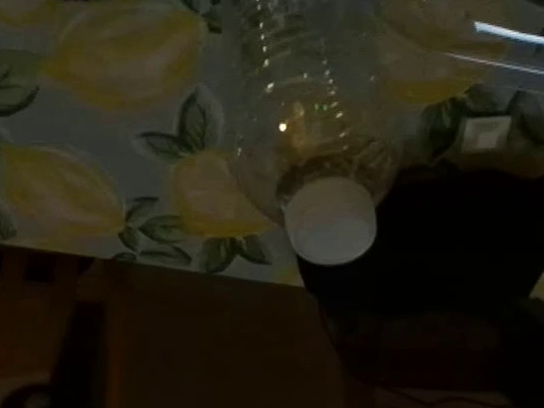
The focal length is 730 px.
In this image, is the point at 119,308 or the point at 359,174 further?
the point at 119,308

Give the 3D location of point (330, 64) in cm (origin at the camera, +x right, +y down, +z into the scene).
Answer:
(1.9, -4.8, 26.1)

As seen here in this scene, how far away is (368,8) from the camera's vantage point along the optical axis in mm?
390

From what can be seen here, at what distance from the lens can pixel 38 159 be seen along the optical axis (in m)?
0.44

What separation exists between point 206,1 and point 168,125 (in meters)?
0.08

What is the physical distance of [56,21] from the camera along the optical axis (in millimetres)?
382

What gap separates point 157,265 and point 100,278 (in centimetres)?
26.8

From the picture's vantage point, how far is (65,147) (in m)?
0.44

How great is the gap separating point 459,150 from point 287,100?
0.23m

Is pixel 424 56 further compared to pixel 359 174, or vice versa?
pixel 424 56

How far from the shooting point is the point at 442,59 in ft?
1.36

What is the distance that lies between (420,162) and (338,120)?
225mm

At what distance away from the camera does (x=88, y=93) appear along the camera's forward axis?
1.351 feet

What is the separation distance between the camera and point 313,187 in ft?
0.76

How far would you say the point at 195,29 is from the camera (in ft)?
1.28

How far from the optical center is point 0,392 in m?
0.64

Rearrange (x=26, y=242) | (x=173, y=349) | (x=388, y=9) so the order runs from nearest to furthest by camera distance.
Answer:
1. (x=388, y=9)
2. (x=26, y=242)
3. (x=173, y=349)

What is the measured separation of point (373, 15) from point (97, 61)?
0.15 metres

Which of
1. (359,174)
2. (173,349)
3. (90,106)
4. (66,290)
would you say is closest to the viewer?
(359,174)

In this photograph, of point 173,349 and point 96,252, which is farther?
point 173,349

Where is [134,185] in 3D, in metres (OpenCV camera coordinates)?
(-0.087, -0.011, 0.459)

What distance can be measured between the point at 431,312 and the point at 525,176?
0.331 feet

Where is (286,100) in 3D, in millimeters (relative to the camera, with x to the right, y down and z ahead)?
(4, -34, 250)
